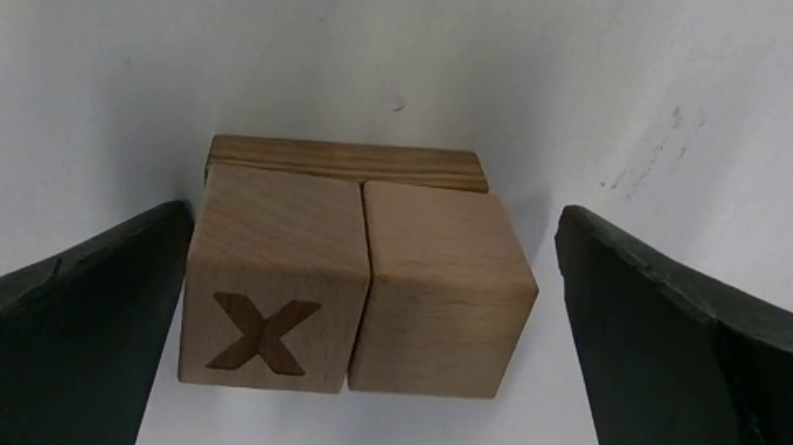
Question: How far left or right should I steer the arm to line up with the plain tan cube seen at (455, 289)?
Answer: 1.6 cm right

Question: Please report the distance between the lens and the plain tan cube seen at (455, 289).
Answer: ~11.1 cm

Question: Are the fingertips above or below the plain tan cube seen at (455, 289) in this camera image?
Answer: above

